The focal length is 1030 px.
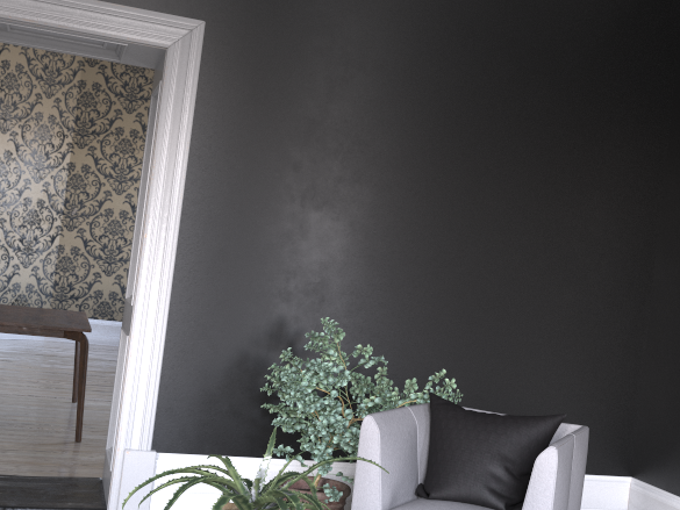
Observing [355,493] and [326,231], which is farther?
[326,231]

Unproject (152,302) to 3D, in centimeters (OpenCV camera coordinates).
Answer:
(-94, 24, 530)

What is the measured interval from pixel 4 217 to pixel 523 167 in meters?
9.14

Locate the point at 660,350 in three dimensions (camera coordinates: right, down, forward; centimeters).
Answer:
(187, 56, 588)

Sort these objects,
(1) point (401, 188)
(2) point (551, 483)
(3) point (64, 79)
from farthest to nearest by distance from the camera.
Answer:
1. (3) point (64, 79)
2. (1) point (401, 188)
3. (2) point (551, 483)

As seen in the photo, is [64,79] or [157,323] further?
[64,79]

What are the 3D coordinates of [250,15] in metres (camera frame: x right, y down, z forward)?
(-0.46, -1.25, 5.41)

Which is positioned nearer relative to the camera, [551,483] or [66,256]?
[551,483]

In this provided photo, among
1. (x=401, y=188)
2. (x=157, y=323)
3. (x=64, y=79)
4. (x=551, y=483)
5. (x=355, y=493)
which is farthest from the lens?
(x=64, y=79)

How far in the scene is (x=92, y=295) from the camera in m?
14.1

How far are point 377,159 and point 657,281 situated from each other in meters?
1.86

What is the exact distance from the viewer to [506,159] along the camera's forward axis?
5790 millimetres

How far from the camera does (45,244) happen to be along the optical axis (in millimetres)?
13798

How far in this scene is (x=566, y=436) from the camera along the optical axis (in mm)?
3986

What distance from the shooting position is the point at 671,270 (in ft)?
19.3

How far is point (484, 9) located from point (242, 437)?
2.69 metres

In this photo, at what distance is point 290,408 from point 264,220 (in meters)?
1.03

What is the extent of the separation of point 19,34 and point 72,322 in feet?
8.32

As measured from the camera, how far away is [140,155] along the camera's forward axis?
14.2 meters

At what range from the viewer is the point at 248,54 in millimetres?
5407

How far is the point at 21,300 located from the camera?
44.6 feet

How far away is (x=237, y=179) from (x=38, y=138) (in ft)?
29.2

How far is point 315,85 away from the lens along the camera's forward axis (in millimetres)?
5503
